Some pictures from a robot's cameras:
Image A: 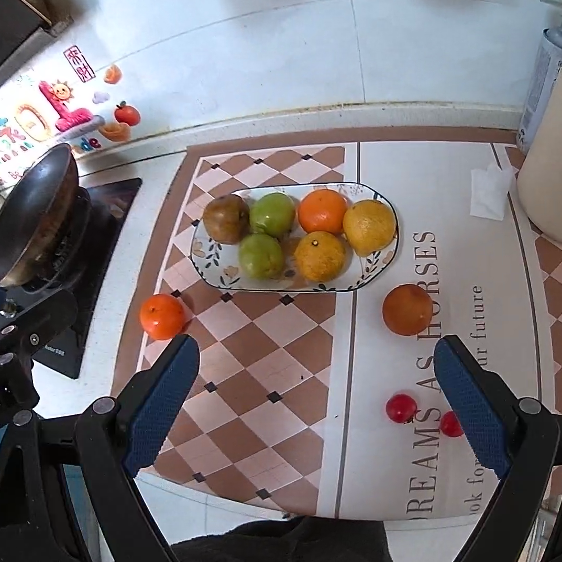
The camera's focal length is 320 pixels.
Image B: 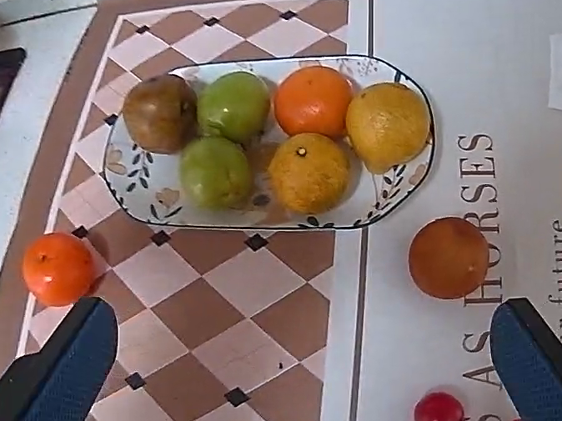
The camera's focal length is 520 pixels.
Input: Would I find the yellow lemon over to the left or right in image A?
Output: right
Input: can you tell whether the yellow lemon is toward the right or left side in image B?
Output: right
